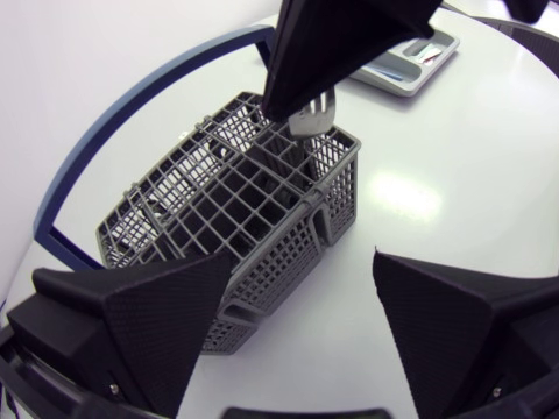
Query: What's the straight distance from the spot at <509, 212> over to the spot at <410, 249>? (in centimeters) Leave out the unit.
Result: 14.7
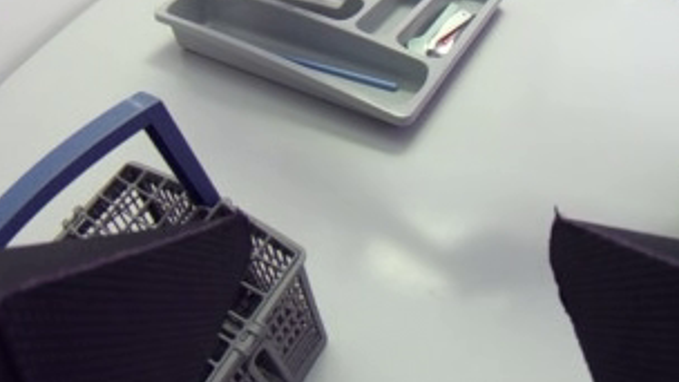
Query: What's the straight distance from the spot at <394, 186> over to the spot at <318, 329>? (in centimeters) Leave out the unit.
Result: 16.1
